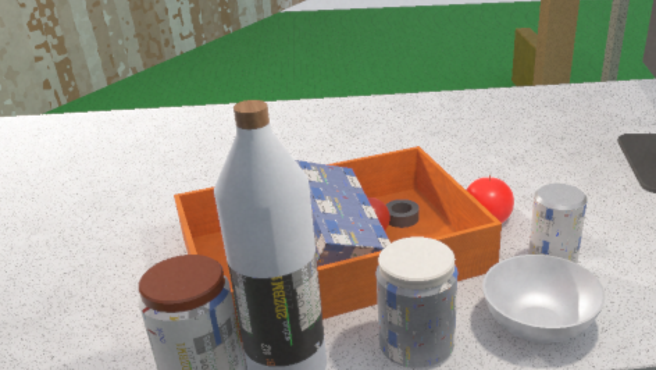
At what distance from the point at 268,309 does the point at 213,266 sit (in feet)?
0.254

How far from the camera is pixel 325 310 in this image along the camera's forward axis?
0.822 m

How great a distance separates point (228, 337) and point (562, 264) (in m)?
0.412

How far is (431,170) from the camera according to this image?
3.362 feet

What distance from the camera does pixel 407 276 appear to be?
2.237 ft

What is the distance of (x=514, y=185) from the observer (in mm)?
1089

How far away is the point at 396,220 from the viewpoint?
3.247ft

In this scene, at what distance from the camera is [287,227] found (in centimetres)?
63.0

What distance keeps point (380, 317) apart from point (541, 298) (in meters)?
0.225

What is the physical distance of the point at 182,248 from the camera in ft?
3.264

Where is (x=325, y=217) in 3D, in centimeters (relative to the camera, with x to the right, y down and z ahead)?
(-0.2, 4.1, 84.5)

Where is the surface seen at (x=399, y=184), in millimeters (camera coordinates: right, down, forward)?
(116, -1, 1083)

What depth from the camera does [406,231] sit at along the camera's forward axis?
0.984 meters
